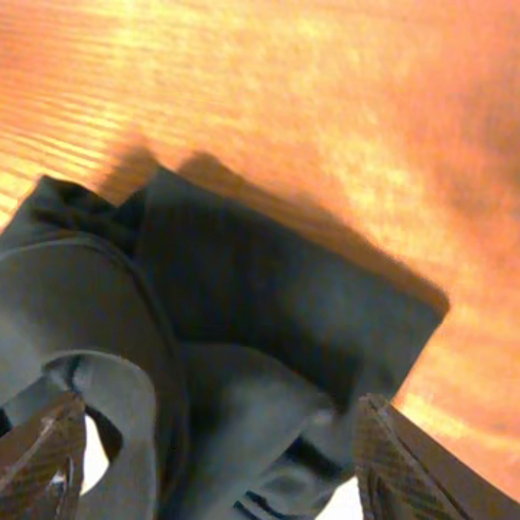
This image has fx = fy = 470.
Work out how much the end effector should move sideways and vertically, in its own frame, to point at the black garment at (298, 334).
Right 3.6 cm and down 5.5 cm.
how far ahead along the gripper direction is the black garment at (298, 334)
Roughly 11.6 cm.
